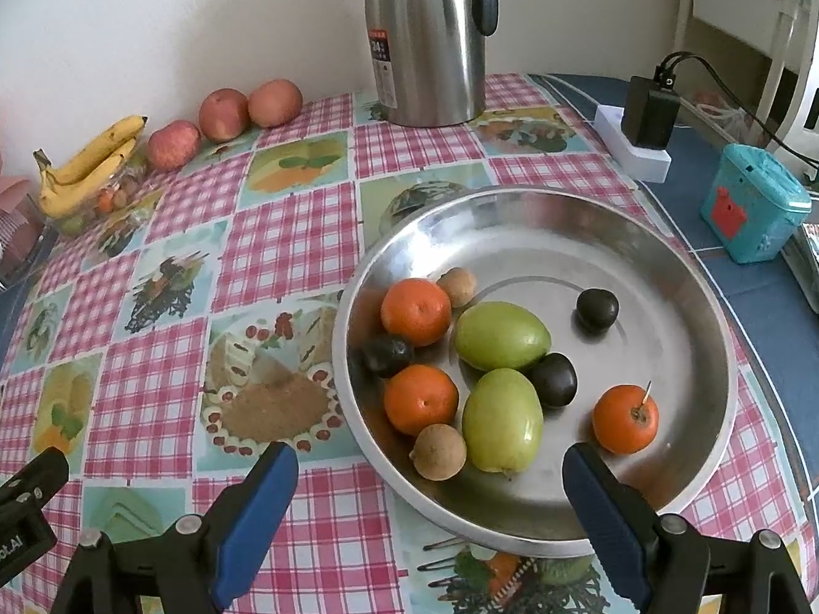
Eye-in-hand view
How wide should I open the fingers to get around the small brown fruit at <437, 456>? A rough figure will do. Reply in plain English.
The small brown fruit at <437, 456> is approximately 2cm in width.
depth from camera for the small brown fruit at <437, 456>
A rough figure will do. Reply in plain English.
The z-distance from the camera to the small brown fruit at <437, 456> is 16cm.
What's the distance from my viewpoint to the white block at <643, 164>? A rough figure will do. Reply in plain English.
The distance from the camera to the white block at <643, 164> is 29cm.
